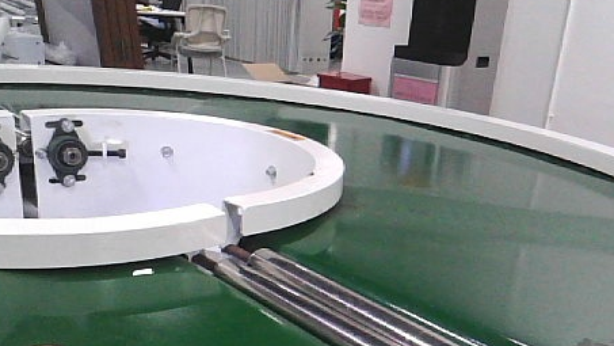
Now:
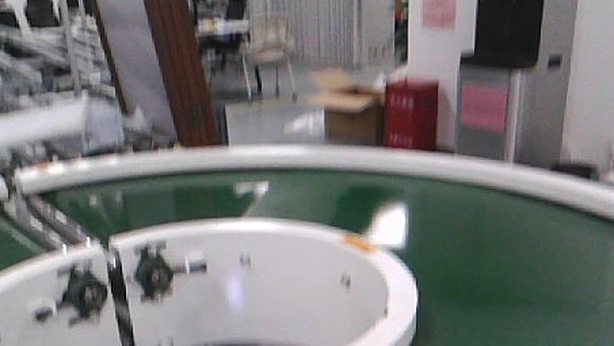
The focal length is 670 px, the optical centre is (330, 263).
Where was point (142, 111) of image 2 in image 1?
[67, 46]
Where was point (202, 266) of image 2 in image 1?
[121, 151]
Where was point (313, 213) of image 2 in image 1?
hidden
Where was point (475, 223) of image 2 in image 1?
[402, 143]
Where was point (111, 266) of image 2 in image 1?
[20, 138]
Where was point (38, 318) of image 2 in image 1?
out of view
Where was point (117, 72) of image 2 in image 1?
[43, 5]
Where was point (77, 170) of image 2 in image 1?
out of view
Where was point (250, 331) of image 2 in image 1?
hidden
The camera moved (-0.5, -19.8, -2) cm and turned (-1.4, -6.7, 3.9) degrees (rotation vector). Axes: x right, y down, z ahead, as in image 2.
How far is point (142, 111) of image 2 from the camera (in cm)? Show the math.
In image 1: (67, 46)
Lens distortion: small
With the camera's turn undone = (67, 46) rotated by (1.4, 6.7, -3.9) degrees = (138, 52)
Disparity in y = 52 - 111 = -59 px
Pixels from centre = 52 - 263 = -211 px
Depth = (focal length × move down - pixels from centre × move ahead) / disparity = (670 × (-19.8) - (-211) × (-2)) / (-59) = (-13266 - 422) / (-59) = -13688 / (-59) = 232.0 cm
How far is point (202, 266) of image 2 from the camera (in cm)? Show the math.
In image 1: (121, 151)
Lens distortion: small
With the camera's turn undone = (121, 151) rotated by (1.4, 6.7, -3.9) degrees = (196, 149)
Disparity in y = 149 - 266 = -117 px
Pixels from centre = 149 - 263 = -114 px
Depth = (focal length × move down - pixels from centre × move ahead) / disparity = (670 × (-19.8) - (-114) × (-2)) / (-117) = (-13266 - 228) / (-117) = -13494 / (-117) = 115.3 cm
